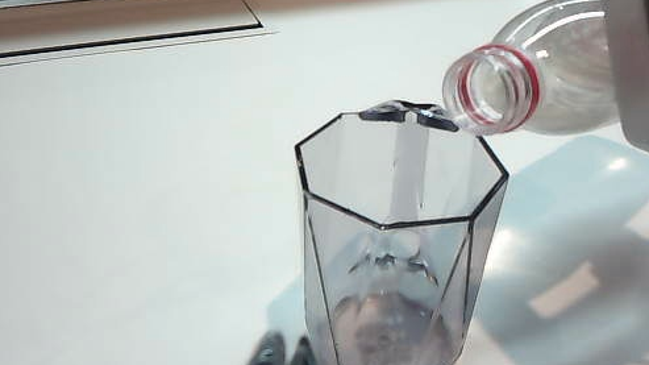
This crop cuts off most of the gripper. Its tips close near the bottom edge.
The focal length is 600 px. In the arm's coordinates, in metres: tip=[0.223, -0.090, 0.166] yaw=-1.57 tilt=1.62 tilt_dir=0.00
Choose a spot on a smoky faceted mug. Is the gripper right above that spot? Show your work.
Smoky faceted mug: at (395, 264)
Going straight down, the gripper lands: below the image
Offset right in the image ≈ 0.024 m
Offset up in the image ≈ 0.097 m
Image right, in the arm's axes = (cos(yaw), sin(yaw)) = (cos(-1.57), sin(-1.57)) = (0.001, -1.000)
Image up, in the arm's axes = (-sin(yaw), cos(yaw)) = (1.000, 0.001)
Move = offset right × image right + offset up × image up = 0.024 × (0.001, -1.000) + 0.097 × (1.000, 0.001) = (0.097, -0.024) m
Goal = tip + move = (0.223, -0.090) + (0.097, -0.024) = (0.320, -0.114) m
Distance to move = √(0.097² + (-0.024)²) = 0.100 m
Lined up (within 0.02 m)? 0.100 ≥ 0.02, so no
